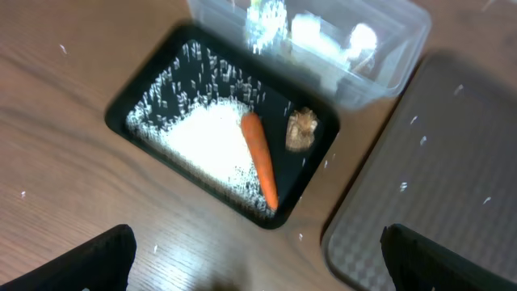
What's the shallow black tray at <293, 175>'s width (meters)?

0.20 m

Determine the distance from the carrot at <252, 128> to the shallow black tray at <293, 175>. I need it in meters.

0.09 m

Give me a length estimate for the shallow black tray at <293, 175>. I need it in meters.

0.28 m

